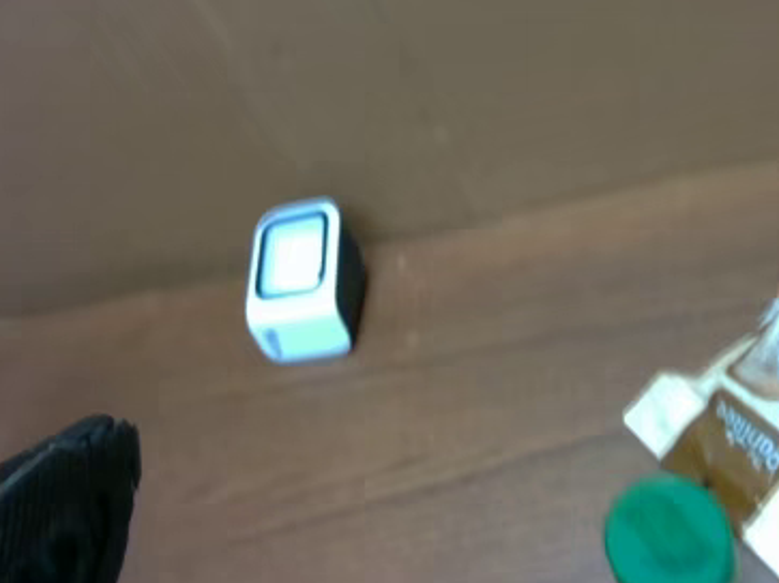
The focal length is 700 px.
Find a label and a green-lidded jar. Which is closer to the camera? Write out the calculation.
Label: pixel (732, 453), depth ≈ 43.9 cm
Green-lidded jar: pixel (670, 543), depth ≈ 35.2 cm
Depths: 35.2 < 43.9
Closer to the camera: green-lidded jar
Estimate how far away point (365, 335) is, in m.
0.650
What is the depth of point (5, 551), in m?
0.068
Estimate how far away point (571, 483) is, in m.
0.483
